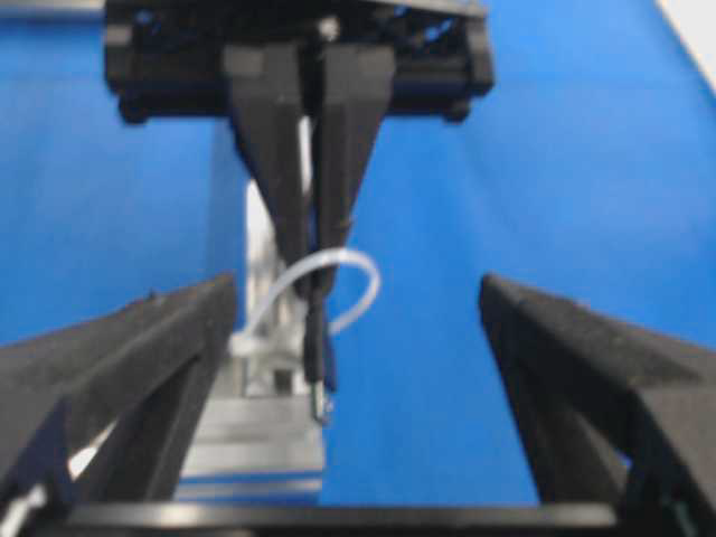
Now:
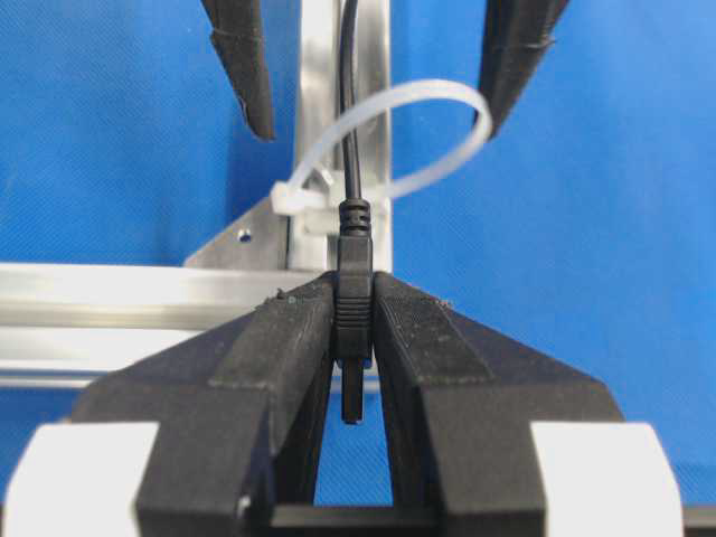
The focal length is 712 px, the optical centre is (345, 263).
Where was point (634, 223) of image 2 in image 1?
hidden
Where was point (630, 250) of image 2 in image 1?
hidden
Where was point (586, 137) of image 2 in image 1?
[469, 288]
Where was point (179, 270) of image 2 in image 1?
hidden
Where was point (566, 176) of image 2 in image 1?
[457, 316]
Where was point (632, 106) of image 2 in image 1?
[502, 265]
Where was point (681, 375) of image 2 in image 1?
hidden
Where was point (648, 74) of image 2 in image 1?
[511, 242]
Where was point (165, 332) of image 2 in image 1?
hidden
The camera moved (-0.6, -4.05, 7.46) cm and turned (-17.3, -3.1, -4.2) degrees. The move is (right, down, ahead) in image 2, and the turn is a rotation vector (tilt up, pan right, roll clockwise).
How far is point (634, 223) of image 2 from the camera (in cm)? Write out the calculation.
Match in image 1: hidden, so can't triangulate
Estimated depth ≈ 25.2 cm
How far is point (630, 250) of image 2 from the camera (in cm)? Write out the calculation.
Match in image 1: hidden, so can't triangulate
Estimated depth ≈ 24.8 cm
